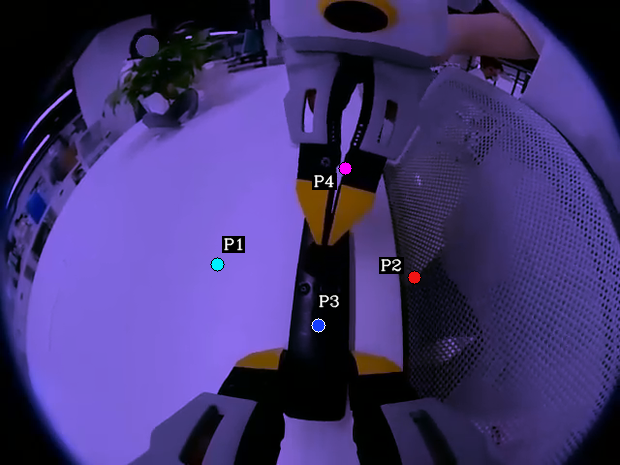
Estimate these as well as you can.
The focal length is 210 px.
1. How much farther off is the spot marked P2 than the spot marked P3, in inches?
1.6 inches.
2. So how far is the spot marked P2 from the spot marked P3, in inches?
3.9 inches.
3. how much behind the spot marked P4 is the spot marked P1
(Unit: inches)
1.8 inches.
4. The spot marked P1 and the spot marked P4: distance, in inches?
5.3 inches.
